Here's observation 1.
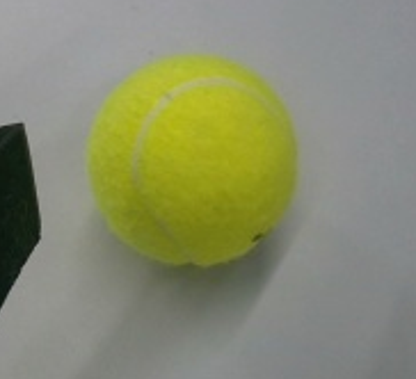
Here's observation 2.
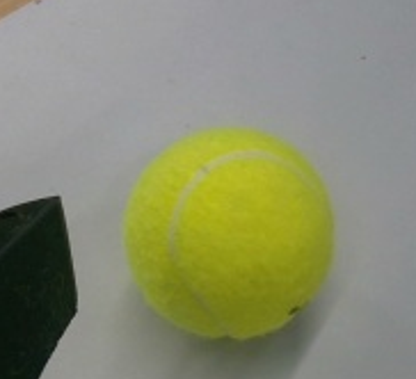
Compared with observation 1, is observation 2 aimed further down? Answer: no
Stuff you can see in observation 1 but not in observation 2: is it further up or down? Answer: down
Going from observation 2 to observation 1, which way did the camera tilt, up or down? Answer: down
